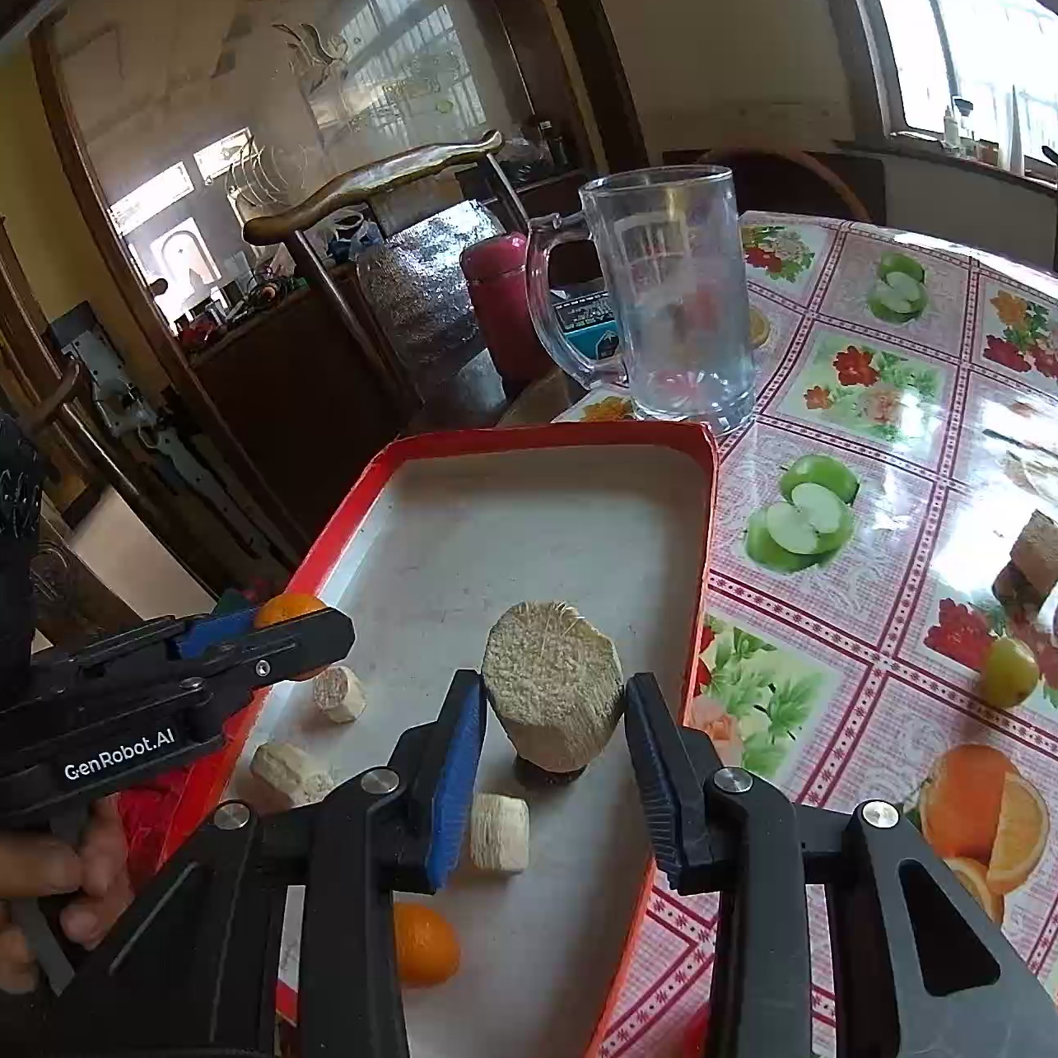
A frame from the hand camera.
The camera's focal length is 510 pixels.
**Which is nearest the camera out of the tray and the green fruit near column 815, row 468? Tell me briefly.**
Looks like the green fruit.

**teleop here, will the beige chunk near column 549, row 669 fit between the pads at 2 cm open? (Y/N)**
N

